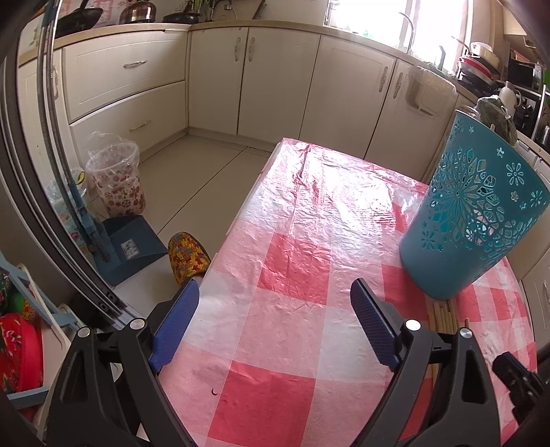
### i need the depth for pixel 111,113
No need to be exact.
approximately 63 centimetres

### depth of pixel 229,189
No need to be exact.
approximately 93 centimetres

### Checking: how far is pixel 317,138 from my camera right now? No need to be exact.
approximately 105 centimetres

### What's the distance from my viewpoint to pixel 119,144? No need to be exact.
approximately 63 centimetres

